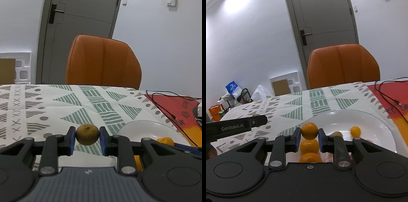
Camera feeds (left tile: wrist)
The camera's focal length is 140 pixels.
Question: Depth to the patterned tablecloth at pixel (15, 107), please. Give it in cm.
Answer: 28.5 centimeters

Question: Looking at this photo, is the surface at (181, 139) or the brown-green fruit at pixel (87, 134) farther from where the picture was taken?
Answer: The surface at (181, 139)

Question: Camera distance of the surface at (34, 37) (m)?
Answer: 1.252 meters

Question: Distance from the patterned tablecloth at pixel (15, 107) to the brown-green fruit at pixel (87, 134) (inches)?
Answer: 9.7 inches

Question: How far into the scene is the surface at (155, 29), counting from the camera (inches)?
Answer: 39.5 inches

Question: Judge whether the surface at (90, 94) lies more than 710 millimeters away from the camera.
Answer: No

